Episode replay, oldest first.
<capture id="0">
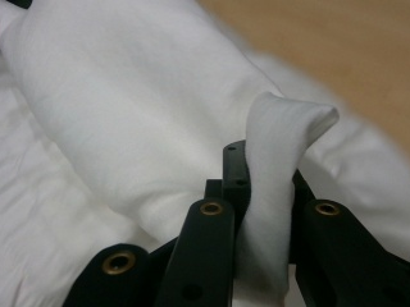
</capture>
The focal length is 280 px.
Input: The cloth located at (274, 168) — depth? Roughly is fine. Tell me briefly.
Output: The z-distance from the camera to the cloth located at (274, 168) is 8 cm.
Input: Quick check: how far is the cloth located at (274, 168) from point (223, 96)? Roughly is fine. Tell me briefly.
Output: From the cloth located at (274, 168) to point (223, 96) it is 6 cm.
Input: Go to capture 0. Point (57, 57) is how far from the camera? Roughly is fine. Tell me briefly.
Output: Point (57, 57) lies at roughly 19 cm from the camera.
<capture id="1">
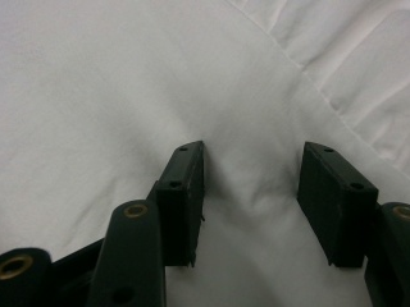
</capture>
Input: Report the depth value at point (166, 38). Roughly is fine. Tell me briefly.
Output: Along the camera's viewing axis, point (166, 38) is 17 cm out.
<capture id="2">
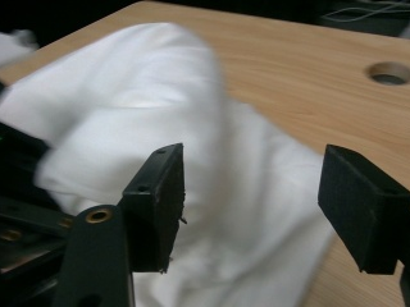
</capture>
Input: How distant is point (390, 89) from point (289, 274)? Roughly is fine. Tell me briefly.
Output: A straight line from point (289, 274) to point (390, 89) would be 23 cm long.
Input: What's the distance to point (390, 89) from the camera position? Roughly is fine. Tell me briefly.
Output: Along the camera's viewing axis, point (390, 89) is 28 cm out.
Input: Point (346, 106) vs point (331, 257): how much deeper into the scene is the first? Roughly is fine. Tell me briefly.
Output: Point (346, 106) sits deeper in the scene than point (331, 257), by 10 cm.
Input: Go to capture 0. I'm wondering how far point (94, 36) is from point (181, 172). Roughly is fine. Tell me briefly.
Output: distance from point (181, 172) to point (94, 36) is roughly 11 cm
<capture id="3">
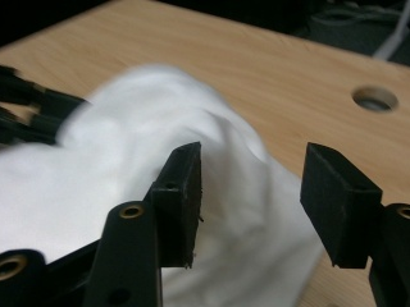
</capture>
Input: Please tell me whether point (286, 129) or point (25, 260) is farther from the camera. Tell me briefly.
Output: Looking at point (286, 129) and point (25, 260), the one further back is point (286, 129).
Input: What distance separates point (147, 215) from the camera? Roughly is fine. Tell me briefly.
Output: The z-distance from the camera to point (147, 215) is 7 cm.
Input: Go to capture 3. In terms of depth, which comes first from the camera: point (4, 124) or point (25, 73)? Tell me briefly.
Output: Looking at point (4, 124) and point (25, 73), what sits nearer the lens is point (4, 124).
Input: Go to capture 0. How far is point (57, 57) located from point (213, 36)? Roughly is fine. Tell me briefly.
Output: Point (57, 57) and point (213, 36) are 10 cm apart.
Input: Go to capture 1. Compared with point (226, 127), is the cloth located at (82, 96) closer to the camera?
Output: no
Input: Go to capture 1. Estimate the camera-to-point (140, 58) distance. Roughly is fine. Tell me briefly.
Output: The range from the camera to point (140, 58) is 17 cm.
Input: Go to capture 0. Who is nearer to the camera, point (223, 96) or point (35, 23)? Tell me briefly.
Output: Of point (223, 96) and point (35, 23), nearest the camera position is point (223, 96).
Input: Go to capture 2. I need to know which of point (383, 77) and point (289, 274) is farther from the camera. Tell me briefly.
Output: Looking at point (383, 77) and point (289, 274), the one further back is point (383, 77).
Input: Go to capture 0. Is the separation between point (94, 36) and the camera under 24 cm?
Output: yes
